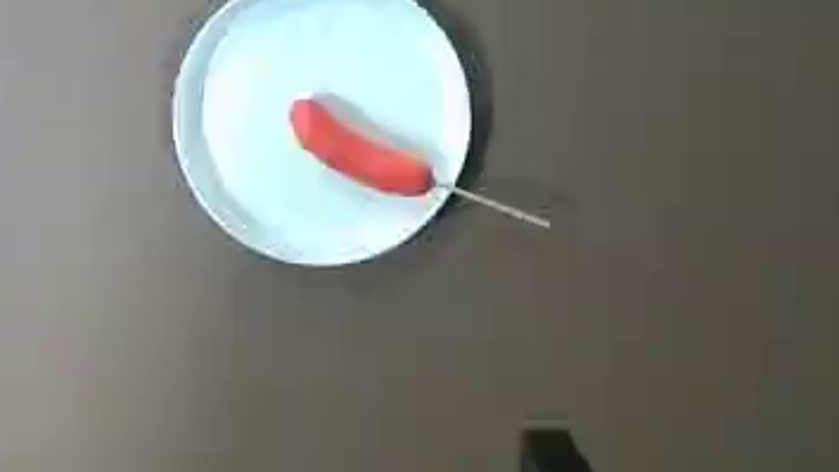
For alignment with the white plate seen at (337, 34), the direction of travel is right.
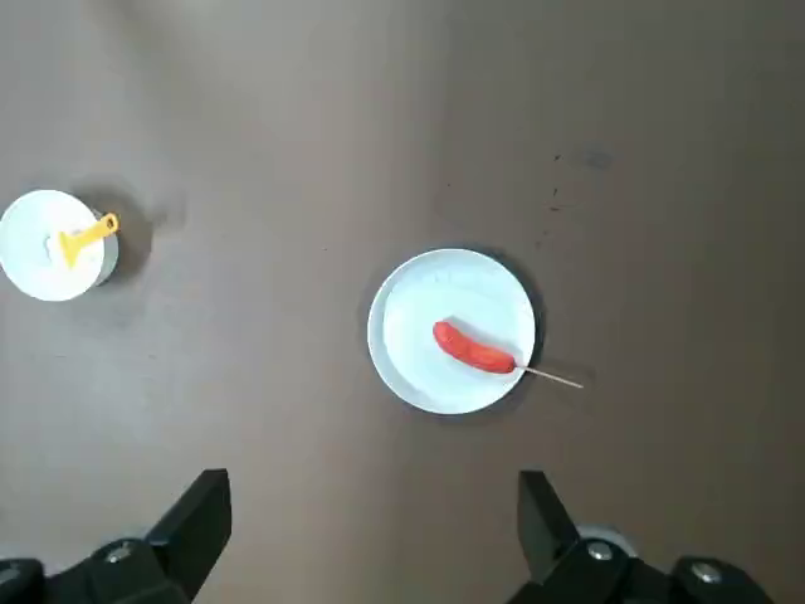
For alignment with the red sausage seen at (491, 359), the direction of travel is right.
